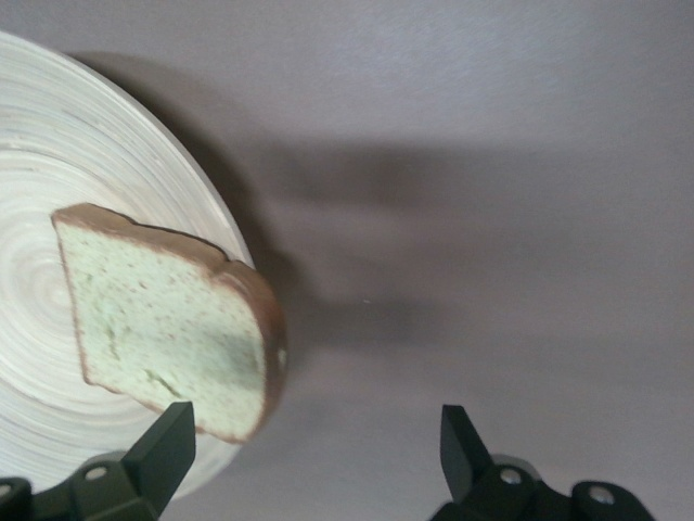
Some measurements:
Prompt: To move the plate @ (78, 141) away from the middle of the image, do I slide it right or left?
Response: Left.

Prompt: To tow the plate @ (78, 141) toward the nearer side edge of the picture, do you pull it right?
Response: No.

